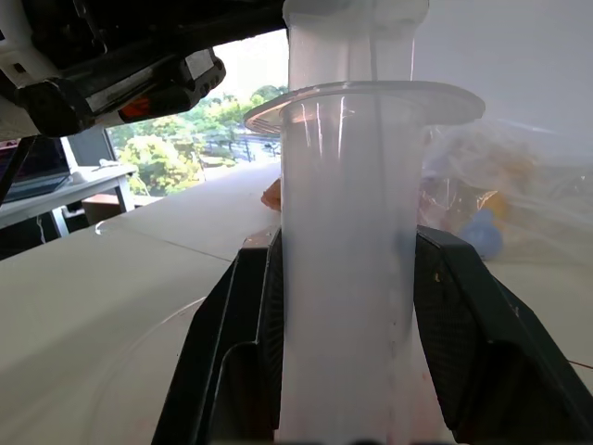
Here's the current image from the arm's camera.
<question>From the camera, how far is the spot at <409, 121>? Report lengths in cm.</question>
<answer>8.1 cm.</answer>
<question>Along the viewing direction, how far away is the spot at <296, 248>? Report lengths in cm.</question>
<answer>8.6 cm.</answer>
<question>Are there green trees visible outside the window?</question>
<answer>Yes, there are.</answer>
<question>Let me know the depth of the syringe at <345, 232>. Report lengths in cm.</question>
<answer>8.2 cm.</answer>
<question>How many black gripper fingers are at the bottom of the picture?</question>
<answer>Two</answer>
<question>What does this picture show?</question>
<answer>A black gripper holds a translucent plastic cylinder with a wide flange above a pale tabletop, with a clear plastic bag and a window in the background.</answer>
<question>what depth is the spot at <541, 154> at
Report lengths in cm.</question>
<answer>35.2 cm.</answer>
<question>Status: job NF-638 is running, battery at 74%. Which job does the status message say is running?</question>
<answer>The job running is NF-638.</answer>
